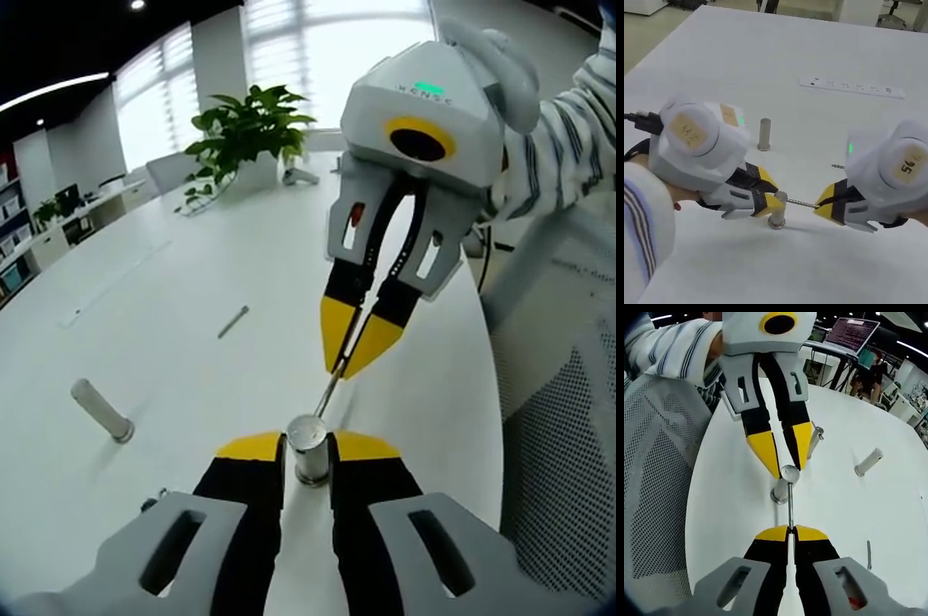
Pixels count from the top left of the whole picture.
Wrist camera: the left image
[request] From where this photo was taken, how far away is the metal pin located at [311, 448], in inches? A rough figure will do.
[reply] 4 inches
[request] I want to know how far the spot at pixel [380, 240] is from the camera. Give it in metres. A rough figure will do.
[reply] 0.15 metres
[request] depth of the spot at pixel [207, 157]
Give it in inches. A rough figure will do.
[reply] 27 inches
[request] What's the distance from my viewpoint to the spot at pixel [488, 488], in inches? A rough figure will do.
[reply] 5 inches
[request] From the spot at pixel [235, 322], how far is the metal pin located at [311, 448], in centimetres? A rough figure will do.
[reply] 20 centimetres
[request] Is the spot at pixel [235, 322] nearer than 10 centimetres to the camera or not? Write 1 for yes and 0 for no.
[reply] 0
